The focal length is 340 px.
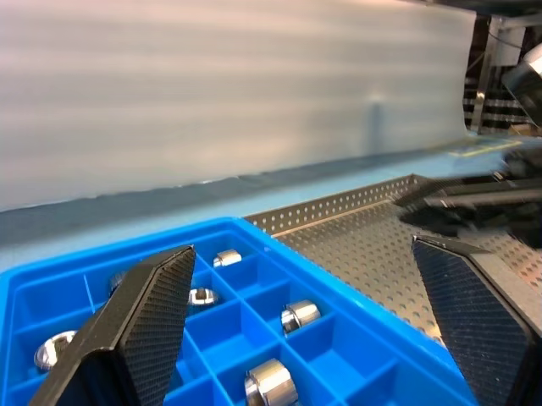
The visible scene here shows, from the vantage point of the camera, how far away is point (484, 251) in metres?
0.080

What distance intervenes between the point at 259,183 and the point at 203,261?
1.268 feet

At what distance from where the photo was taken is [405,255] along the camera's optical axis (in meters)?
0.422

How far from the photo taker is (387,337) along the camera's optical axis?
21.5 cm

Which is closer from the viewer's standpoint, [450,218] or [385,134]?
[450,218]

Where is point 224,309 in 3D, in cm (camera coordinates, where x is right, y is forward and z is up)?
(-3.6, 26.3, -8.1)

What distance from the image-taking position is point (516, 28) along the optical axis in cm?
108.8

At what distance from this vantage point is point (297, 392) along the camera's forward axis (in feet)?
0.716

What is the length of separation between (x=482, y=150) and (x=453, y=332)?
1058 millimetres

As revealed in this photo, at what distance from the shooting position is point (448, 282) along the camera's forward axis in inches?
3.36

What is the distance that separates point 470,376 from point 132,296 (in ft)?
0.258

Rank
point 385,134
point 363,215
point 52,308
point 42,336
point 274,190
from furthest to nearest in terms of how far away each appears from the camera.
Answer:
point 385,134
point 274,190
point 363,215
point 52,308
point 42,336

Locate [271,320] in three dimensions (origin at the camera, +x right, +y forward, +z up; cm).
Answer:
(0.1, 29.4, -10.1)

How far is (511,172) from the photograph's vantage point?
0.207m

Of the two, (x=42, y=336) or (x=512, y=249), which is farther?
(x=512, y=249)

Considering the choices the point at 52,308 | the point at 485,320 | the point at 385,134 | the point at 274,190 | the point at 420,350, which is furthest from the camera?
the point at 385,134

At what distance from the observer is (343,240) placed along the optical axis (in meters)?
0.467

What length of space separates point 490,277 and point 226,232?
323 millimetres

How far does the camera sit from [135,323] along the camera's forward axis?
0.067 meters

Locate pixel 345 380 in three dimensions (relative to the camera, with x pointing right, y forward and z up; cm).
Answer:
(5.4, 23.8, -12.4)

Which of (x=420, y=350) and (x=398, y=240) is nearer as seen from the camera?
(x=420, y=350)

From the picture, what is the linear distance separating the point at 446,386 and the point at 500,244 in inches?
13.13

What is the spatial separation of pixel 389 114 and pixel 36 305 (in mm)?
879
